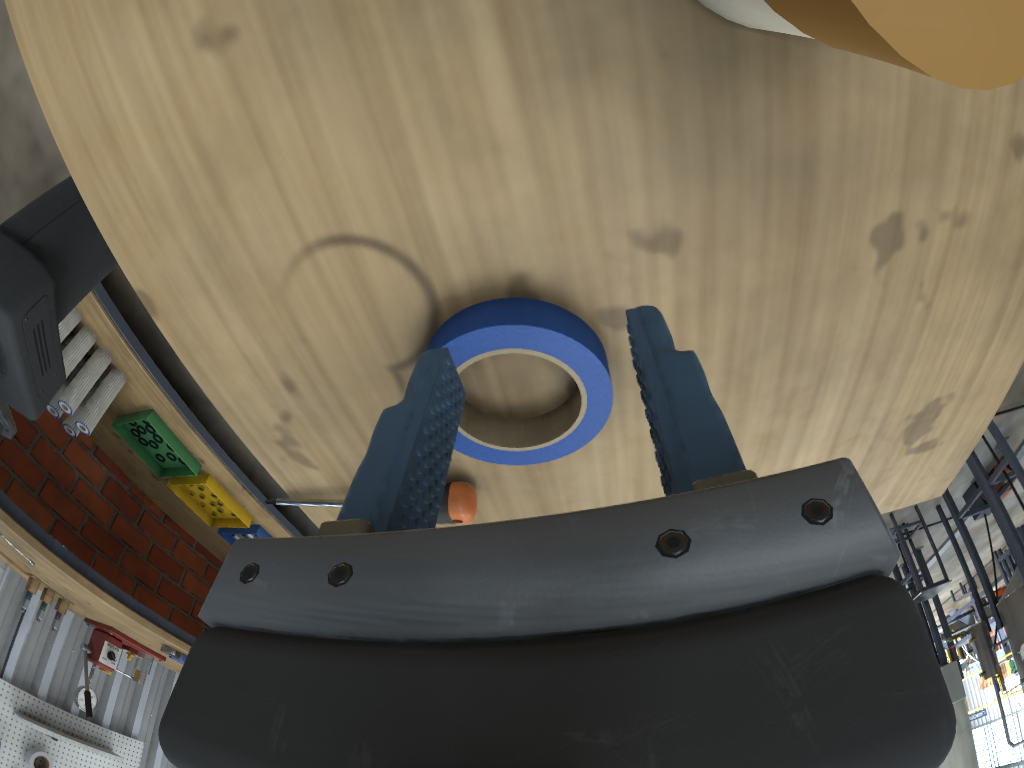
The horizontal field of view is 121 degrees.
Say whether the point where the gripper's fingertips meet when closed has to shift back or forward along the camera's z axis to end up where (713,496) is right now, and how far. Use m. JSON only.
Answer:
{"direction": "back", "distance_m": 0.091}

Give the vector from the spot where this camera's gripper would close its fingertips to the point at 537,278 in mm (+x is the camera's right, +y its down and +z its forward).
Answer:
(4, -45, 92)

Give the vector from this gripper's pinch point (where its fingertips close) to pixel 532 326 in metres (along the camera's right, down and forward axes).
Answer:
(0.001, -0.019, 0.082)

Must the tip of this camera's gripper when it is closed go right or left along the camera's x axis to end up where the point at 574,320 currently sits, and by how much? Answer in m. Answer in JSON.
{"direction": "right", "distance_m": 0.024}

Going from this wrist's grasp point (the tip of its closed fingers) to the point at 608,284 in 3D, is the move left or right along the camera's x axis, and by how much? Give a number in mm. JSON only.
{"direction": "right", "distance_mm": 41}

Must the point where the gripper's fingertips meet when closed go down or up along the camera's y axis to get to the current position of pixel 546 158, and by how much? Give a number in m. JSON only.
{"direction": "up", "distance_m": 0.092}

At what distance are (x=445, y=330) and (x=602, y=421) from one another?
10.6 cm

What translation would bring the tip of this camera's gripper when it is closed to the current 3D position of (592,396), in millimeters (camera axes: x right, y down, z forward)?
(36, 17, 114)

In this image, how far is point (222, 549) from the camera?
2.06m

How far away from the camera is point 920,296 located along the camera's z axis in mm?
235

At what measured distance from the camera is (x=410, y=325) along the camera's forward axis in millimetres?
268

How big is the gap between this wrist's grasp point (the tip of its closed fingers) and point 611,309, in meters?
0.12

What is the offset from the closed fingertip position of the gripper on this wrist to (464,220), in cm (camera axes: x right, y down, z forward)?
(-3.2, -6.9, 7.0)

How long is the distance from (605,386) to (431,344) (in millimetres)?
99

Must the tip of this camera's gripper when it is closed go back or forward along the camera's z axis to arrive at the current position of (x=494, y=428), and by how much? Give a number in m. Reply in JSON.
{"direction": "forward", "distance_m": 0.155}

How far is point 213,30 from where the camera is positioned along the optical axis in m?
0.15

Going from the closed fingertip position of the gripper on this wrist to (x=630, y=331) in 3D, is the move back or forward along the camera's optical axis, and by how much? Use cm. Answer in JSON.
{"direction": "back", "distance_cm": 1.9}

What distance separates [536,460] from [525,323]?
0.11 m

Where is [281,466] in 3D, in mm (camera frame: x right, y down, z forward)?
(-192, 69, 367)

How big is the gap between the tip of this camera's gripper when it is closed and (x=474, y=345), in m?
0.10
